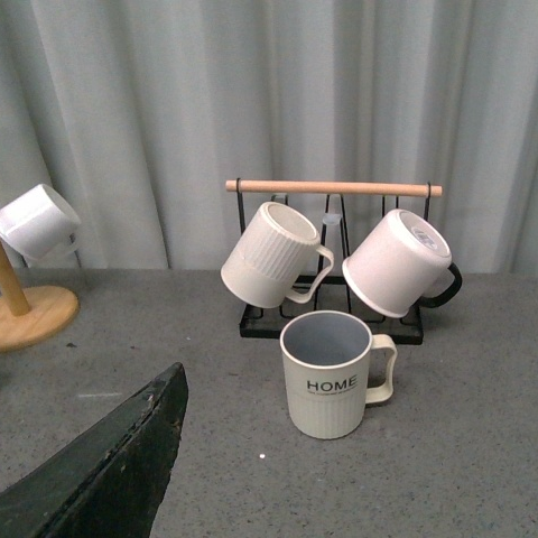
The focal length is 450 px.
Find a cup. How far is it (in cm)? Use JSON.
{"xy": [326, 344], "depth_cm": 45.9}
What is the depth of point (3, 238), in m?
0.501
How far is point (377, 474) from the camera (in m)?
0.392
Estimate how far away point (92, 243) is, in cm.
68.4
